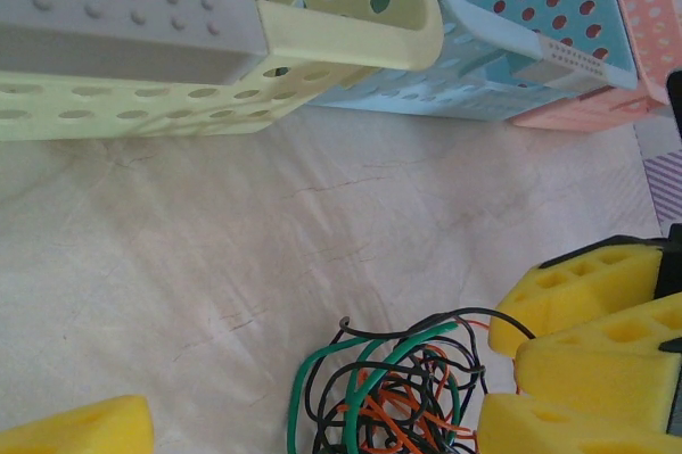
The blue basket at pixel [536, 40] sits 0.15 m from the gripper's fingertips.
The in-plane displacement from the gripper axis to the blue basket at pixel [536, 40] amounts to 0.08 m right and 0.07 m up.
